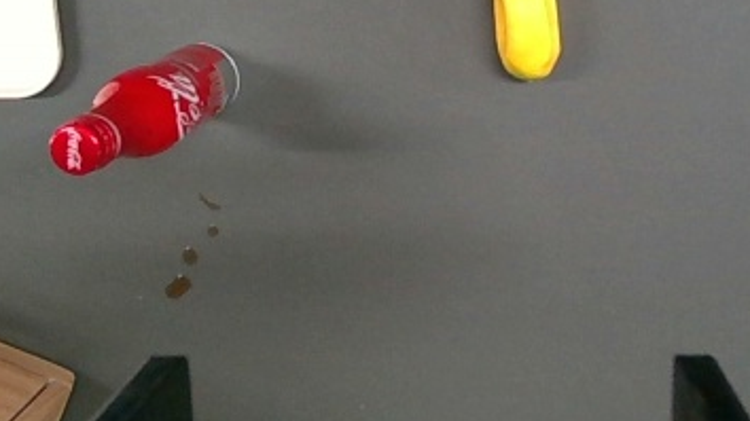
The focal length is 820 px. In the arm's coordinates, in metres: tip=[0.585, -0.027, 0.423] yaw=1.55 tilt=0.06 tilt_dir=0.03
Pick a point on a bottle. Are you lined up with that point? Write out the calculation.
Bottle: at (155, 102)
Going straight down, the gripper lands at: (460, 53)
Error right in the picture ≈ -0.171 m
Error up in the picture ≈ -0.007 m
Picture right, in the arm's axes = (cos(yaw), sin(yaw)) = (cos(1.55), sin(1.55)) = (0.021, 1.000)
Picture up, in the arm's axes = (-sin(yaw), cos(yaw)) = (-1.000, 0.021)
Move = error right · picture right + error up · picture up = -0.171 · (0.021, 1.000) + (-0.007) · (-1.000, 0.021) = (0.003, -0.171) m
Target = tip + move = (0.585, -0.027) + (0.003, -0.171) = (0.588, -0.198) m
Distance to move = √(0.003² + (-0.171)²) = 0.171 m
Lined up (within 0.02 m)? 0.171 ≥ 0.02, so no
